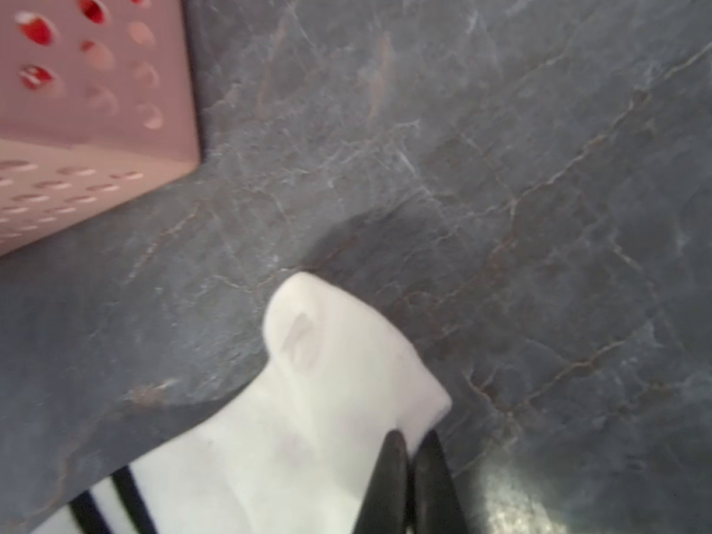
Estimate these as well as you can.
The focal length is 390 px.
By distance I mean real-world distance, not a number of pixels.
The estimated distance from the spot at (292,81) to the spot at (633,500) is 15.8 cm.
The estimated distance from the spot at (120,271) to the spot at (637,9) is 22.0 cm.
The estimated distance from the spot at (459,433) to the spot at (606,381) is 4.4 cm.
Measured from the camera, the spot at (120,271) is 19.9 cm away.
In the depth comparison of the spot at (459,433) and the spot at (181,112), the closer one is the spot at (459,433).
